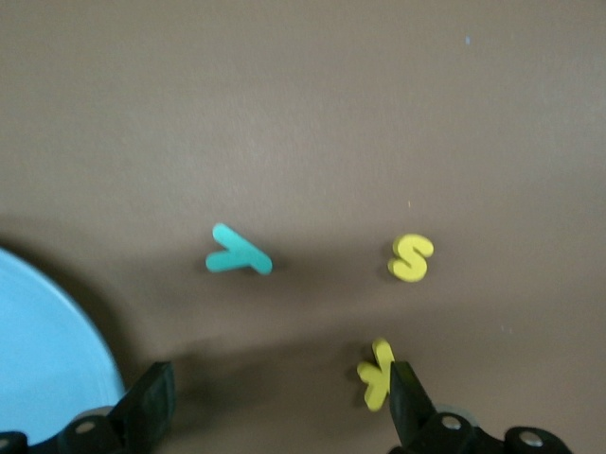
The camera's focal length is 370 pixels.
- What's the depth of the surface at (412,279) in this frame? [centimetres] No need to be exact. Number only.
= 20
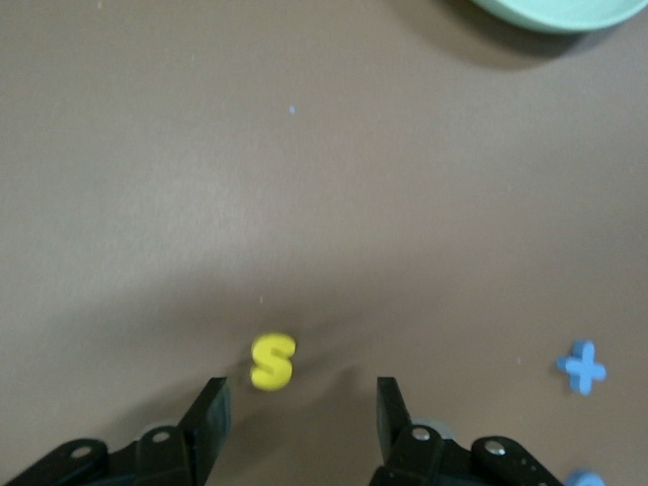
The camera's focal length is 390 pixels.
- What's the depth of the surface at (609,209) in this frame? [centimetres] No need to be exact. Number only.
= 25
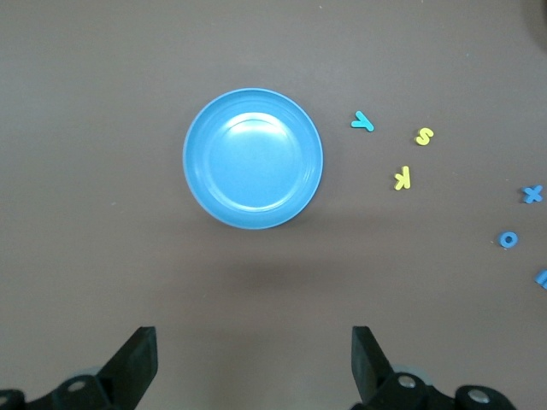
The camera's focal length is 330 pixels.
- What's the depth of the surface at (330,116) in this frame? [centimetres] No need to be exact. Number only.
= 48
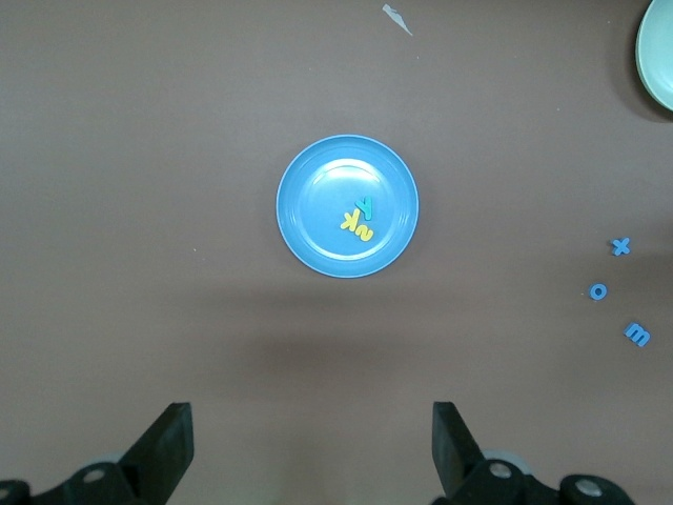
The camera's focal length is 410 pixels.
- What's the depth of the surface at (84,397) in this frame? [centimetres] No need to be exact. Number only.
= 63
